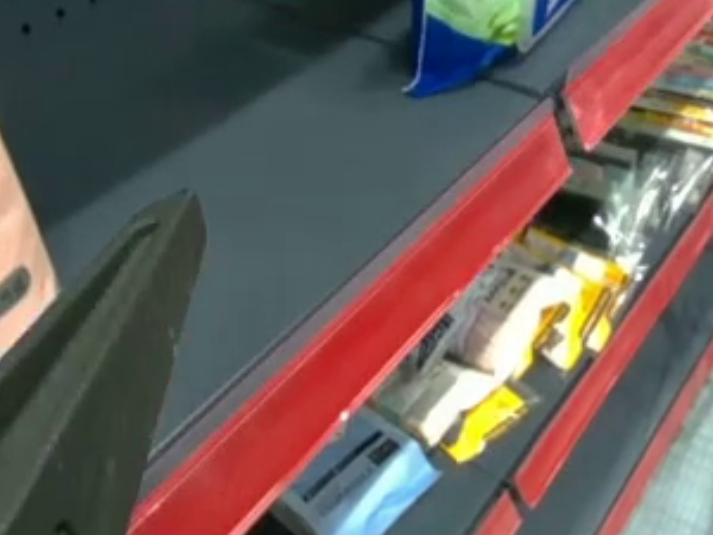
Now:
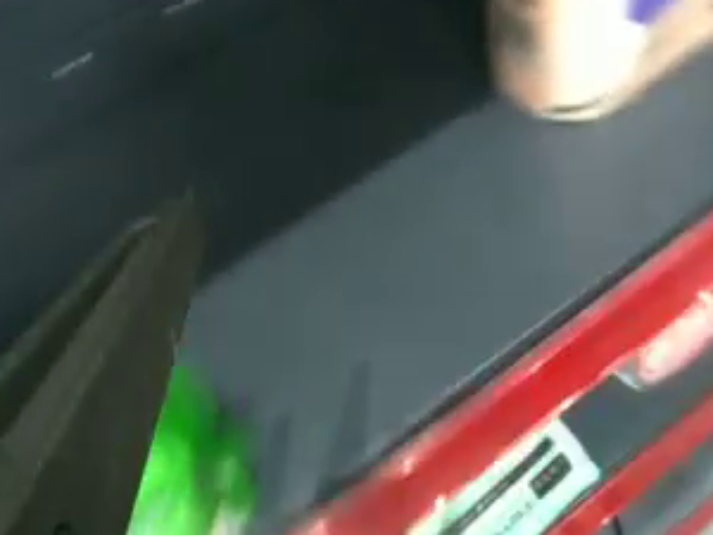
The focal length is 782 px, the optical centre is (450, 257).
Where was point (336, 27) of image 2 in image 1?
out of view
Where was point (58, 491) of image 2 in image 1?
on the gripper
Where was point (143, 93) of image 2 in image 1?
out of view
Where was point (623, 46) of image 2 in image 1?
out of view
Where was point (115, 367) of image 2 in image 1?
on the gripper
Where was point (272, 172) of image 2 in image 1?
out of view
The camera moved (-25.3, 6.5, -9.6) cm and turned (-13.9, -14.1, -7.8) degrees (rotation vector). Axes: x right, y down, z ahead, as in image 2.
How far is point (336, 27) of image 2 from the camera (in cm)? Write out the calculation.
Match in image 1: out of view, so can't triangulate
Depth ~ 49.5 cm
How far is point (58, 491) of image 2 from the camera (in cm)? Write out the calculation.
Match in image 1: it moves with the camera, so can't triangulate
Depth ~ 7.9 cm
